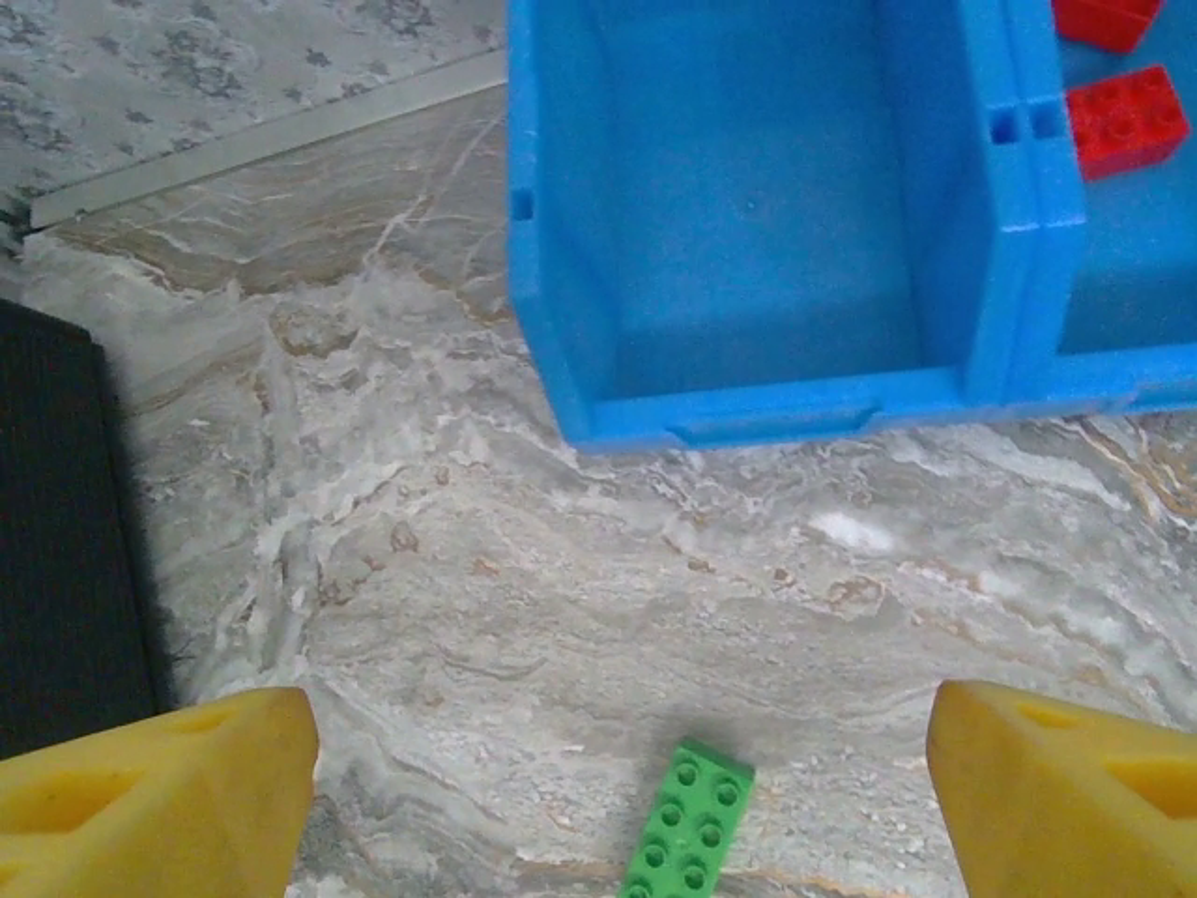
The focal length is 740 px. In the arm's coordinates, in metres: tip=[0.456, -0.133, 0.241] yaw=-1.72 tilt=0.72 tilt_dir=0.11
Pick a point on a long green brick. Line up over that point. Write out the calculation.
Long green brick: pixel (689, 829)
Spot straight below the gripper: (736, 660)
Offset right in the picture ≈ -0.019 m
Offset up in the picture ≈ -0.061 m
Picture right, in the arm's axes = (cos(yaw), sin(yaw)) = (cos(-1.72), sin(-1.72)) = (-0.149, -0.989)
Picture up, in the arm's axes = (-sin(yaw), cos(yaw)) = (0.989, -0.149)
Move = offset right · picture right + offset up · picture up = -0.019 · (-0.149, -0.989) + (-0.061) · (0.989, -0.149) = (-0.057, 0.028) m
Target = tip + move = (0.456, -0.133) + (-0.057, 0.028) = (0.399, -0.105) m
Length of the move = √((-0.057)² + 0.028²) = 0.064 m
Lined up to begin with (within 0.02 m)? 0.064 ≥ 0.02, so no
